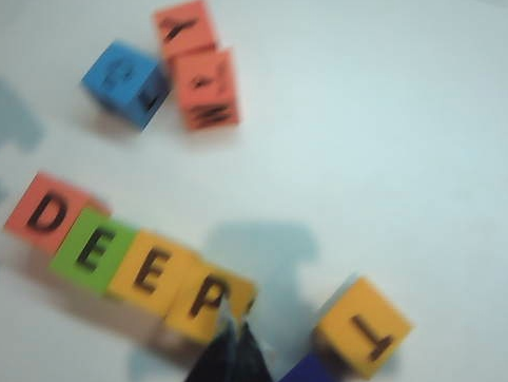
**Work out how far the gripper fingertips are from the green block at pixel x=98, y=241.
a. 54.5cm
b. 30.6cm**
b

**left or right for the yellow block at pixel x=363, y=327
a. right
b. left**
a

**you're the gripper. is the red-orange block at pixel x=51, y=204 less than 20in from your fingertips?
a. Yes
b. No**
a

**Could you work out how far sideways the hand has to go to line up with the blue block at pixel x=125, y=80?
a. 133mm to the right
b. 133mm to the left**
b

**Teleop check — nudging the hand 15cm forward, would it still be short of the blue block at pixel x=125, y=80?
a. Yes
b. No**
a

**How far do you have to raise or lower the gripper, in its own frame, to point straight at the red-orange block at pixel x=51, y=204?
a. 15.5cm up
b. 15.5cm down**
b

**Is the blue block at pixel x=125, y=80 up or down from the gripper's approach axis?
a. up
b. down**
b

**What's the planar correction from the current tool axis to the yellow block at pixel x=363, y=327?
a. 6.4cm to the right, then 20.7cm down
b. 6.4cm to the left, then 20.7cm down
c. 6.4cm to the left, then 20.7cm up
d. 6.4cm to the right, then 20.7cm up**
a

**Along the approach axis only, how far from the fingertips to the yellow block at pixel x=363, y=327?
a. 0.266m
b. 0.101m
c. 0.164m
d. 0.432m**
c

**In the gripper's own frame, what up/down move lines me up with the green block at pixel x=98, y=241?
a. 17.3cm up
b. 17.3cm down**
b

